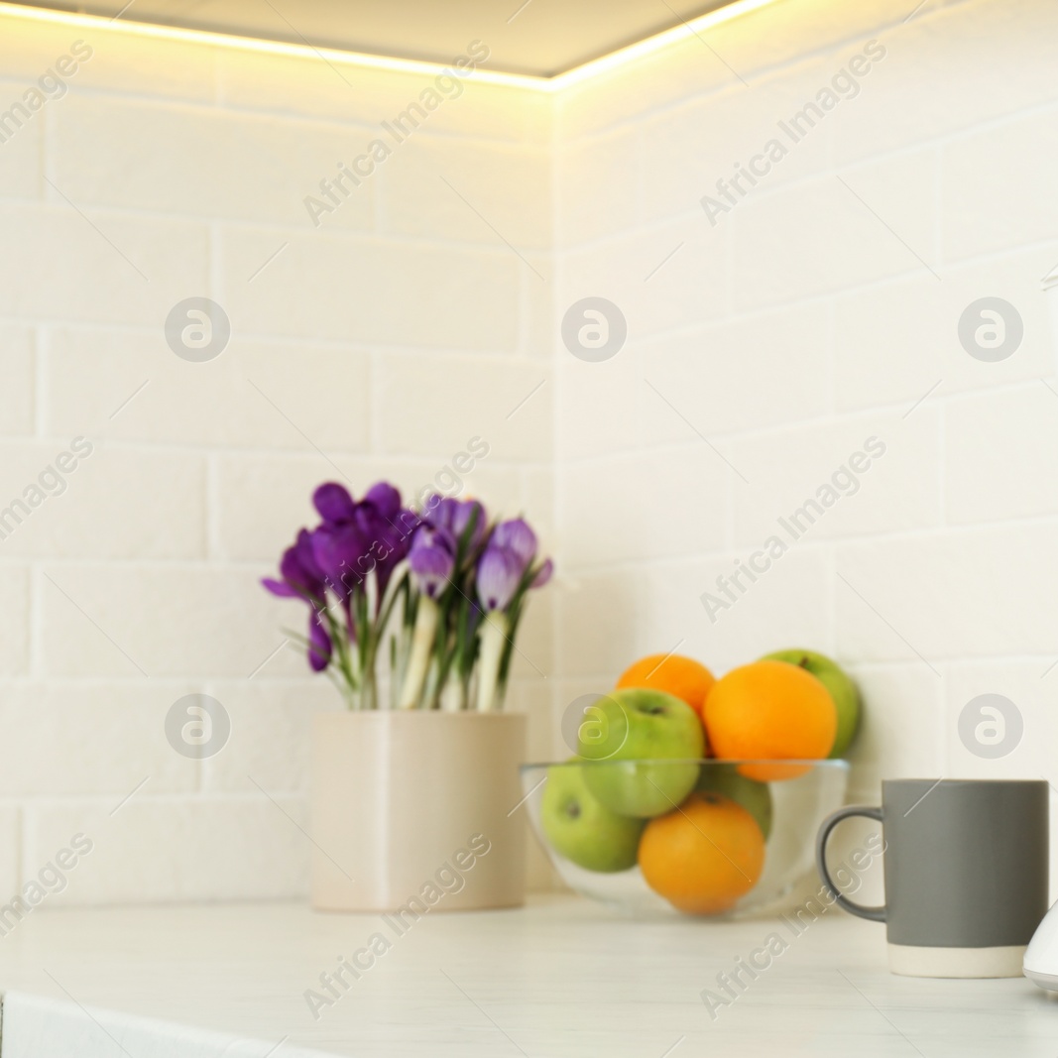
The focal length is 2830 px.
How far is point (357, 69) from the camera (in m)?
1.89
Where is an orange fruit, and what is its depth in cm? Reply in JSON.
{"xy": [769, 717], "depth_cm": 162.3}
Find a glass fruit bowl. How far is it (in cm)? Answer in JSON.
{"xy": [686, 832], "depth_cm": 160.1}
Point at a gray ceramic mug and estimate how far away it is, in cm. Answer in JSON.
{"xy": [956, 873], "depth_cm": 133.8}
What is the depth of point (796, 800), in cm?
161.8
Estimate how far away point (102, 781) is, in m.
1.76
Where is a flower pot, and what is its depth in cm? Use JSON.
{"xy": [417, 811], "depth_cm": 170.7}
